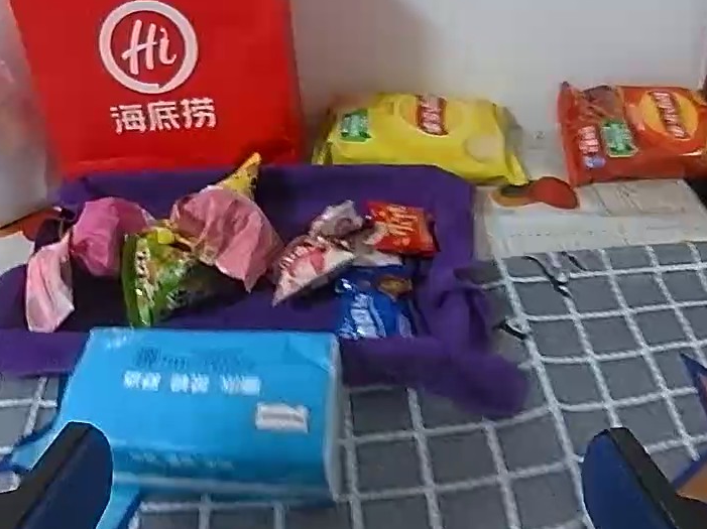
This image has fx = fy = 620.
Q1. Is a right pan the correct fix for the blue tissue pack being off-centre?
A1. no

Q2. To push the blue tissue pack off the farther of the photo's left and right edges, which side of it do I poke, right or left?
A2. left

